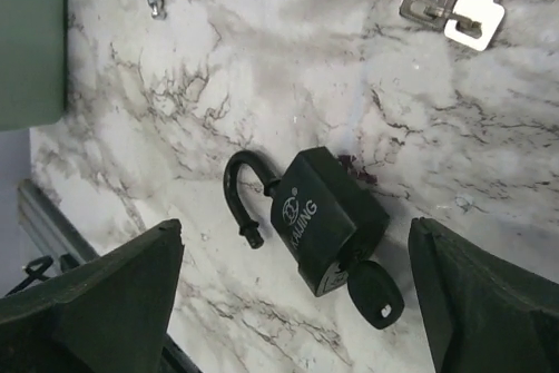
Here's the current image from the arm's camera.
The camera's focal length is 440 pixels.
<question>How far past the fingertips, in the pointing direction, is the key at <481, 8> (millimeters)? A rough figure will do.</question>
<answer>65</answer>
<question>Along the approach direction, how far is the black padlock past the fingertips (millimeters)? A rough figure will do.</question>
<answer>22</answer>
